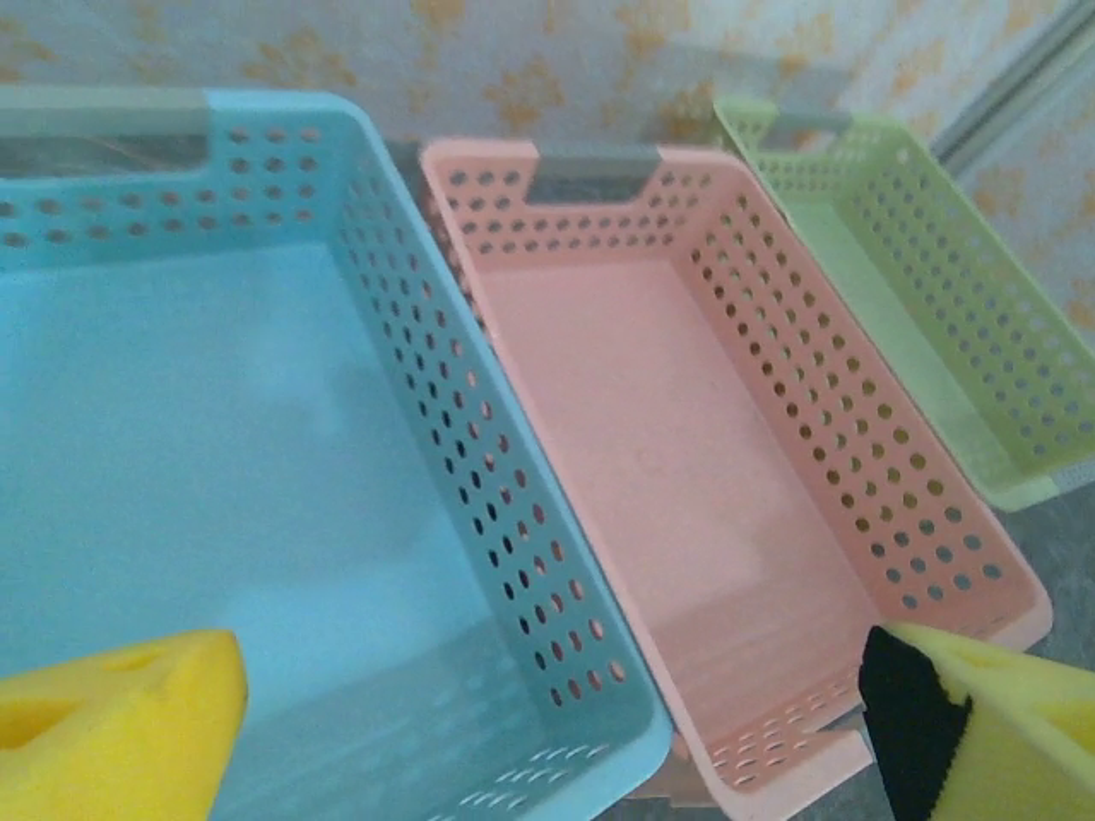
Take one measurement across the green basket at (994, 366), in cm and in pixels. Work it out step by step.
True size: about 30.4 cm
Opposite edges: (804, 113), (1080, 483)
Size in pixels = sqrt((1080 - 804)^2 + (483 - 113)^2) = 462 px
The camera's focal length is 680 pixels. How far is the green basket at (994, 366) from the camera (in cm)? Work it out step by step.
Distance = focal length * true size / size in pixels = 680 * 30.4 / 462 = 44.7 cm
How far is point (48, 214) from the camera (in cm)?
28.0
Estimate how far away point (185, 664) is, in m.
0.082
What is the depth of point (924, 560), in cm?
33.8
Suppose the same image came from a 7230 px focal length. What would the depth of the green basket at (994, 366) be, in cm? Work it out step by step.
Distance = focal length * true size / size in pixels = 7230 * 30.4 / 462 = 475.7 cm
